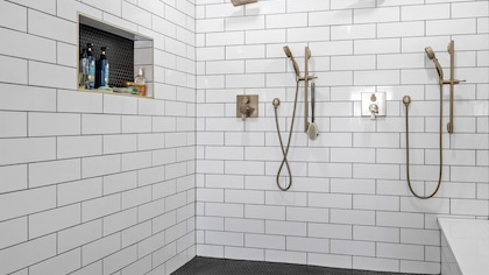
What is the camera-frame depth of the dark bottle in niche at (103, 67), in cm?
254.7
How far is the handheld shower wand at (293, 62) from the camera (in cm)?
316.0
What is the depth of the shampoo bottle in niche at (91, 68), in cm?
244.7
